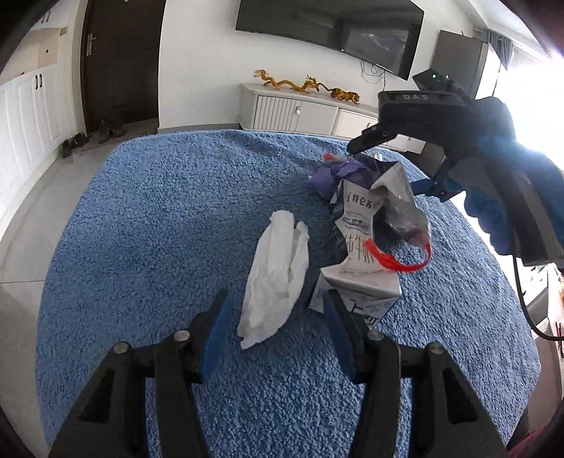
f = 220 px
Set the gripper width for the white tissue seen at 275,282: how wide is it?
1.3 inches
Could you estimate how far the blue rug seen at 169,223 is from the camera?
6.7 inches
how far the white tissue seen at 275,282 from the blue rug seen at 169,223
4.3 inches
